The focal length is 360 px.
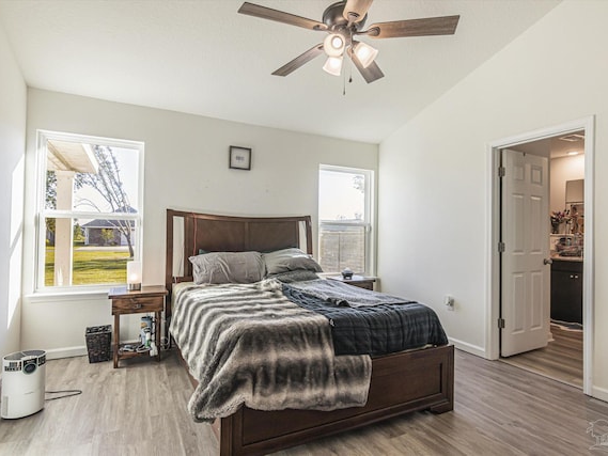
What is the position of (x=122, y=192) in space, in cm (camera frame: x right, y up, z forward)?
(-192, 37, 378)

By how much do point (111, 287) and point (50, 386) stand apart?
106cm

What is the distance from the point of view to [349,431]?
2228 millimetres

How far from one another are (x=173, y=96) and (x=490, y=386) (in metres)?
3.93

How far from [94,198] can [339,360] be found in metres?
3.02

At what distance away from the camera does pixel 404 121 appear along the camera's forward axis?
14.9 ft

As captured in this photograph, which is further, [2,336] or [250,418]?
[2,336]

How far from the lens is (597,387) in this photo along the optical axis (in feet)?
8.82

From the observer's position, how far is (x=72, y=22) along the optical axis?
261 cm

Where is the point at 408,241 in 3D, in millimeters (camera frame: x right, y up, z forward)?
(1330, -177, 4529)

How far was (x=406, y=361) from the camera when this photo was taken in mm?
2331

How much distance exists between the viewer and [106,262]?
145 inches

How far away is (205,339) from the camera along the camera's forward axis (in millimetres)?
2192

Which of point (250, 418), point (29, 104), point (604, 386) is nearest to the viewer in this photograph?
point (250, 418)

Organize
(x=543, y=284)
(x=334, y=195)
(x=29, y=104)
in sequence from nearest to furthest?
(x=29, y=104) < (x=543, y=284) < (x=334, y=195)

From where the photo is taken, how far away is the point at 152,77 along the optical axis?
10.7ft

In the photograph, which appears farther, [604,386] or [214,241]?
[214,241]

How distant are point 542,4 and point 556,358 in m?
3.27

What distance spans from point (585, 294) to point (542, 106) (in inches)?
63.7

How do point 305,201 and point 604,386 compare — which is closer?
point 604,386

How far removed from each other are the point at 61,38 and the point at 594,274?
447 centimetres

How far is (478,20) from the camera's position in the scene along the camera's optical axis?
9.77 feet

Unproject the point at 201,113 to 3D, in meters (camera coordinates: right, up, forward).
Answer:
(-1.14, 1.27, 3.98)
